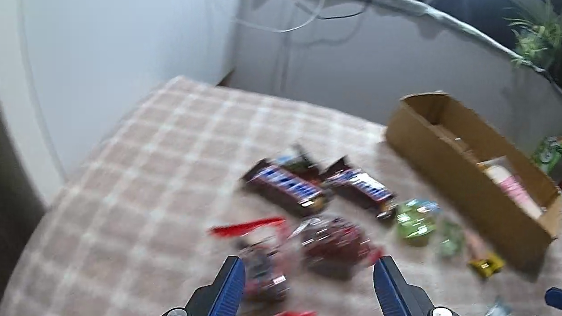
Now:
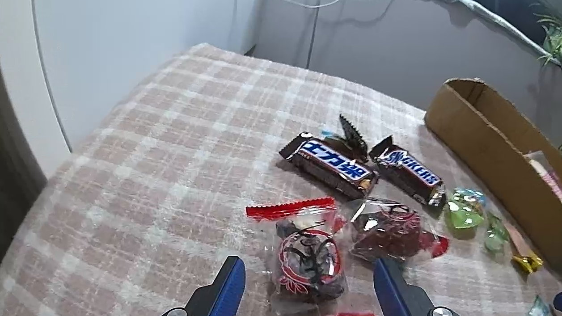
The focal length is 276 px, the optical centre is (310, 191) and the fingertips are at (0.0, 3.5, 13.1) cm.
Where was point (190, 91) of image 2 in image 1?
[166, 125]
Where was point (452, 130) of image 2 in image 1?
[410, 145]
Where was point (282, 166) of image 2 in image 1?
[245, 190]
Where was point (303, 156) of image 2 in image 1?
[260, 181]
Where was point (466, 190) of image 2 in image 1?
[420, 201]
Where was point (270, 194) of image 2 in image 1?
[233, 215]
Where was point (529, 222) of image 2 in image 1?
[492, 226]
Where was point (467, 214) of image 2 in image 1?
[418, 223]
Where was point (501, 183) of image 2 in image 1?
[459, 191]
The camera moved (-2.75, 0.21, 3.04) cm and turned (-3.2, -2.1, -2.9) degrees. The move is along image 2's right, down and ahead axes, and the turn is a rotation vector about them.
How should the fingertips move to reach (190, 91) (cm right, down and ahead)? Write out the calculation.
In image 1: (166, 125)
Lens distortion: too large to triangulate
Depth: about 25.1 cm
Right of the camera: about -12.2 cm
Down from the camera: about -10.2 cm
Offset = (right, down, depth) - fingertips = (-12.2, -10.2, 25.1) - (0.0, 3.5, 13.1) = (-12.2, -13.7, 12.0) cm
If I closed now, would that point be between the fingertips? no
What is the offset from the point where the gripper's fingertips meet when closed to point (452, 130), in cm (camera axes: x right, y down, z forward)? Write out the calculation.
In image 1: (410, 145)
Lens distortion: too large to triangulate
Depth: about 28.5 cm
Right of the camera: about 16.5 cm
Down from the camera: about -7.0 cm
Offset = (right, down, depth) - fingertips = (16.5, -7.0, 28.5) - (0.0, 3.5, 13.1) = (16.5, -10.5, 15.4) cm
If I closed now, would that point be between the fingertips? no
